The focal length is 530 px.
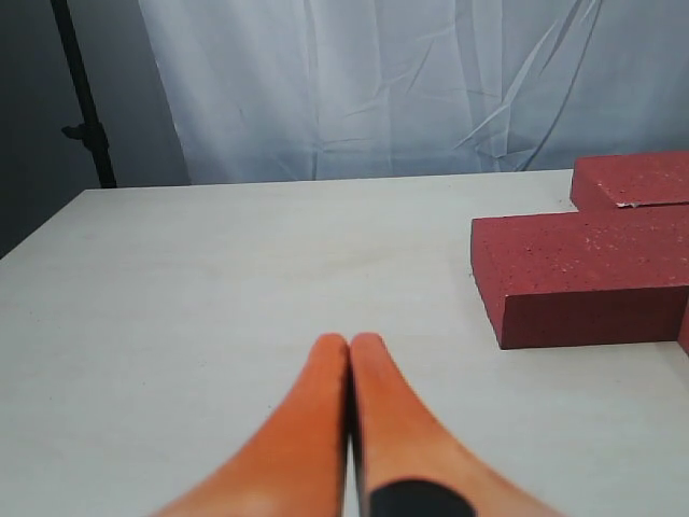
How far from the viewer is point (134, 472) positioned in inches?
12.75

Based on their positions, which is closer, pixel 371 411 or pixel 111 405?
pixel 371 411

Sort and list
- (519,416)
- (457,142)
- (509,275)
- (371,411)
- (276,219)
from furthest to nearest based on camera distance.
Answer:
(457,142)
(276,219)
(509,275)
(519,416)
(371,411)

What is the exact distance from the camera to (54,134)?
30.39 inches

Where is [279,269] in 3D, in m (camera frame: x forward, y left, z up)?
(0.511, 0.061, -0.034)

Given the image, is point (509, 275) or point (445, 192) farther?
point (445, 192)

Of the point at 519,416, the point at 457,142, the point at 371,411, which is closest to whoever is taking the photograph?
the point at 371,411

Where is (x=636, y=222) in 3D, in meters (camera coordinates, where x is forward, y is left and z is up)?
(0.441, -0.242, 0.010)

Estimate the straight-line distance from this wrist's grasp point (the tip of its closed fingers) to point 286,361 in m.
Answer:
0.289

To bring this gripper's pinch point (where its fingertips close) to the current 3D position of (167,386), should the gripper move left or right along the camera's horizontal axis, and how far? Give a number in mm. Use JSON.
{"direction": "left", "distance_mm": 128}

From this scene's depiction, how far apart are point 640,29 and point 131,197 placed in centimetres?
65.4

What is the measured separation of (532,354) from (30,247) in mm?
531

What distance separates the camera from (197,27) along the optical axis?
659 mm

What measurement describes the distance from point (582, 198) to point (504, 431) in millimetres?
311

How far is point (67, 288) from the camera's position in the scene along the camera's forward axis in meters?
0.514

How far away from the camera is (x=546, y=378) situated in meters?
0.364

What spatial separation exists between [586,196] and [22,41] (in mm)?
725

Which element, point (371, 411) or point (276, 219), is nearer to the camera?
point (371, 411)

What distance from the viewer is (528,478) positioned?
0.300m

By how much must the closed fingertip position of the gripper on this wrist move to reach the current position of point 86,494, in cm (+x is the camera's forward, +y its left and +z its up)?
(19.3, 15.1, -12.0)

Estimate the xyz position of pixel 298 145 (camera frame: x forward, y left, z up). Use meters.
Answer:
(0.723, 0.060, 0.120)

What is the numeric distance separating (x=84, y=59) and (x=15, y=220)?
0.298 meters

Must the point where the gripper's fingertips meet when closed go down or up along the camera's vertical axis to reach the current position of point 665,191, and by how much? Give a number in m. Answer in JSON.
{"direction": "up", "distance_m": 0.071}

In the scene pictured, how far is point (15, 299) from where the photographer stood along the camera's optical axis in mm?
502

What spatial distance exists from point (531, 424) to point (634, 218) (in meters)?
0.215

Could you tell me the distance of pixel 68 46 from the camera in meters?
0.673

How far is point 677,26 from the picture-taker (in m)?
0.622
